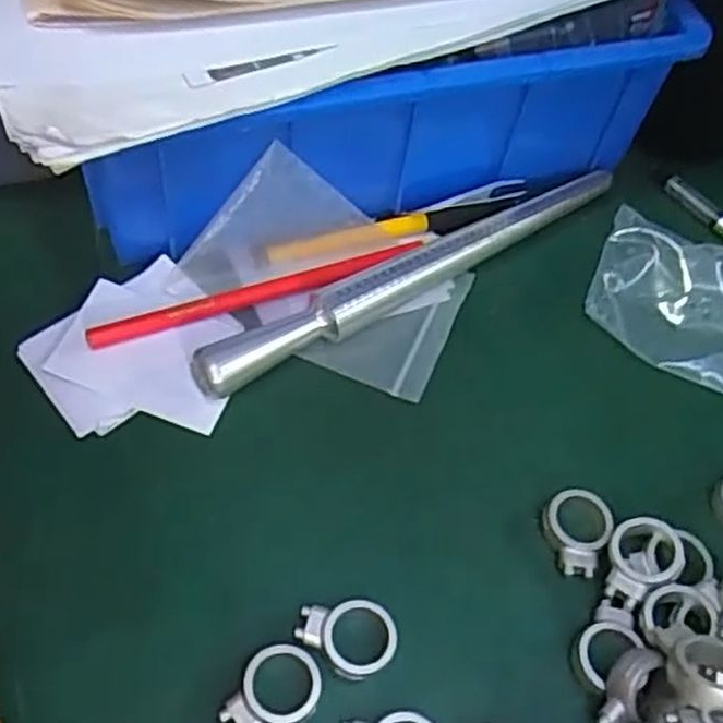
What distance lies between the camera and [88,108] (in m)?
0.297

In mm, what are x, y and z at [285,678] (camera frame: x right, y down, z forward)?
(-25, 106, 268)

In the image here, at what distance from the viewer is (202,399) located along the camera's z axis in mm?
332

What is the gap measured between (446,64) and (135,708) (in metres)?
0.271

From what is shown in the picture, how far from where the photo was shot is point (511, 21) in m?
0.344

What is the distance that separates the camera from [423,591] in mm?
297

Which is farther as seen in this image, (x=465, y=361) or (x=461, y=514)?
(x=465, y=361)

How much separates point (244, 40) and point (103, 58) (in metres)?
0.056

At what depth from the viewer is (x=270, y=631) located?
279mm

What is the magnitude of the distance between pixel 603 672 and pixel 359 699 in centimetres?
8.6

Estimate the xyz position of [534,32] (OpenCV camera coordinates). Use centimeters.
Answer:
(7.4, -14.0, 34.9)

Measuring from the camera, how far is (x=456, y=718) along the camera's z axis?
0.273 meters

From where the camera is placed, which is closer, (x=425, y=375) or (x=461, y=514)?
(x=461, y=514)

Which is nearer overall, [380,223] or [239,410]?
[239,410]

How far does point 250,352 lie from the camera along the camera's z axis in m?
0.332

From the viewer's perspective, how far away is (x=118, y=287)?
0.357 metres

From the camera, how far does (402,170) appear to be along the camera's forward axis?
0.378 meters

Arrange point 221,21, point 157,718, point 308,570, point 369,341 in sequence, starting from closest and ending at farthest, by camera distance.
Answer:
point 157,718 < point 308,570 < point 221,21 < point 369,341

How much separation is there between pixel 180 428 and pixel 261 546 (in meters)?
0.063

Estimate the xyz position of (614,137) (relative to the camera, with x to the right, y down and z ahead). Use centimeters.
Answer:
(12.6, -11.1, 40.8)

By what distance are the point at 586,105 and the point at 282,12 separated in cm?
14.5

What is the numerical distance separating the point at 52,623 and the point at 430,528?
140 mm

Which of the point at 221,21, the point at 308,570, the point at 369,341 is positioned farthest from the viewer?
the point at 369,341
